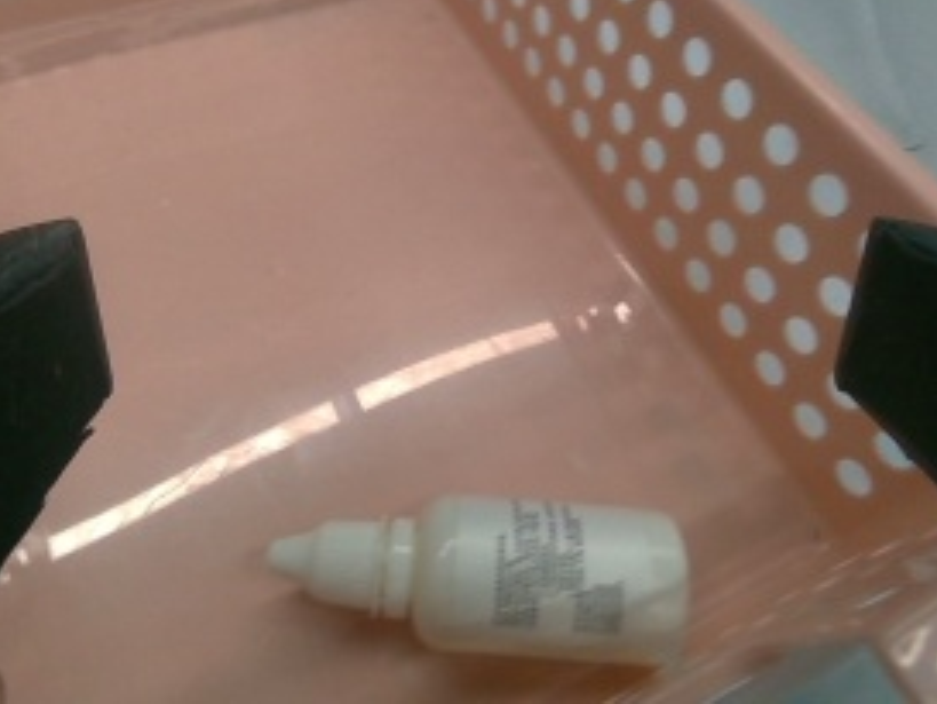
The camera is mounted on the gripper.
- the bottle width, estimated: 29 mm
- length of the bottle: 85 mm
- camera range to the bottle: 142 mm
